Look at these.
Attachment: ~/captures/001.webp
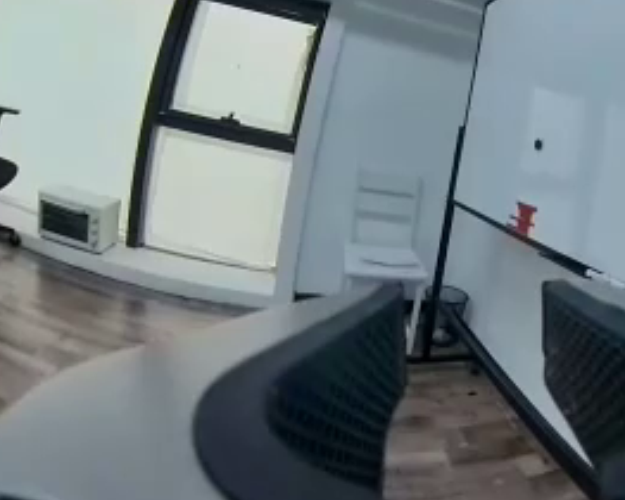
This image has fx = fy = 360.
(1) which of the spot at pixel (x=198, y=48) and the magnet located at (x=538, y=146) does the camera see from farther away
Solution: the spot at pixel (x=198, y=48)
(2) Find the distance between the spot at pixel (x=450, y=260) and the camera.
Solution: roughly 2.25 m
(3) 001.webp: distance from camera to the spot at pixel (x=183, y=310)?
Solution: roughly 2.13 m
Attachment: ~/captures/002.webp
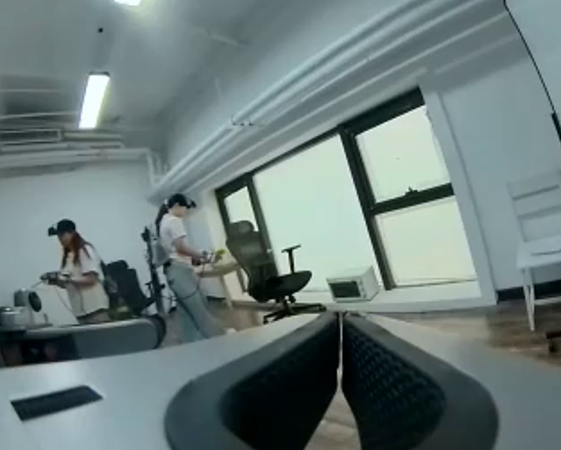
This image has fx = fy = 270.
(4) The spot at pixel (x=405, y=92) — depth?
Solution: roughly 1.96 m
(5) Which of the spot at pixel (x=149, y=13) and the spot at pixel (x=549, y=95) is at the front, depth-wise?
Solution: the spot at pixel (x=549, y=95)
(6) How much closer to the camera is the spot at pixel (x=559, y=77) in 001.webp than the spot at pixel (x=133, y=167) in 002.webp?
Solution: 3.92 m
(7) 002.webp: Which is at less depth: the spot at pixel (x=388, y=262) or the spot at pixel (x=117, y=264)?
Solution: the spot at pixel (x=388, y=262)
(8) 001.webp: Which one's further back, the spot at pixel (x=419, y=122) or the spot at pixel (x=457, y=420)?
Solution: the spot at pixel (x=419, y=122)
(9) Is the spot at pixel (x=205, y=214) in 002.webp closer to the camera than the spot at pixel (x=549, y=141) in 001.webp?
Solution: no
